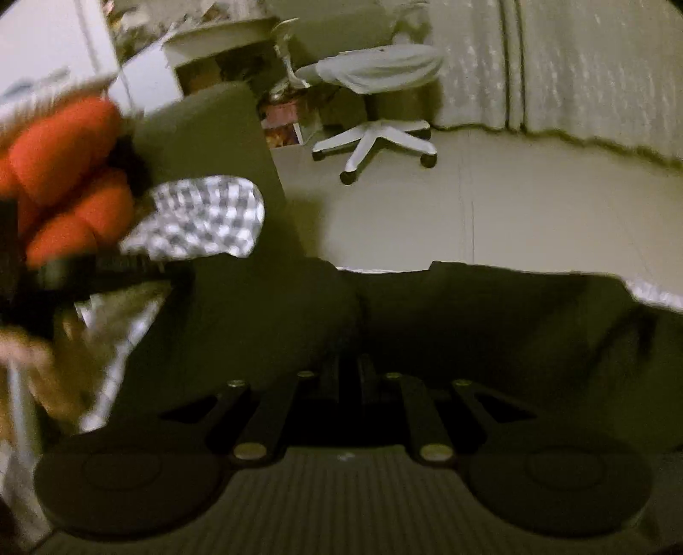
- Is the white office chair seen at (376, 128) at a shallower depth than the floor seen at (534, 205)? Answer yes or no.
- no
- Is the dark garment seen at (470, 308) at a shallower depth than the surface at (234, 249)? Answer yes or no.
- yes
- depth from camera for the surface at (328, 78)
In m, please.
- roughly 0.88 m
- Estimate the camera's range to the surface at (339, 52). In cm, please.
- roughly 107 cm
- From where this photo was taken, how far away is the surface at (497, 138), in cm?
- roughly 127 cm
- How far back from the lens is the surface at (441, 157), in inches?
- roughly 48 in
